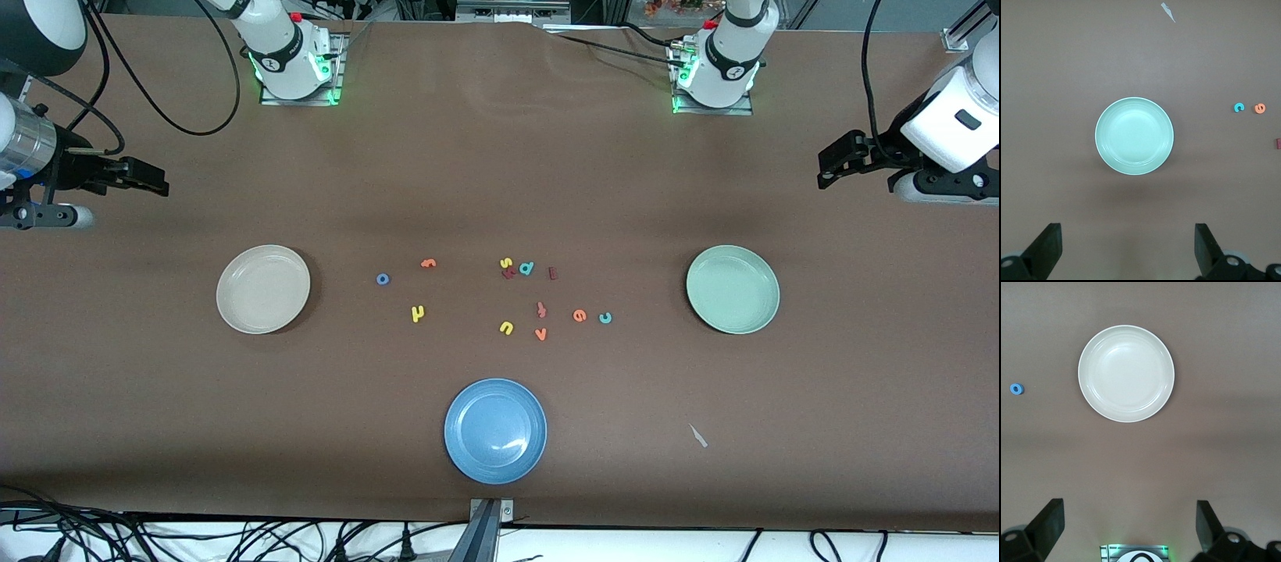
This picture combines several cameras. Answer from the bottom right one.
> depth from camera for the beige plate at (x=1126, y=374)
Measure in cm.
Around 48.2 cm
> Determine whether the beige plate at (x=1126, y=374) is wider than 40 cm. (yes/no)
No
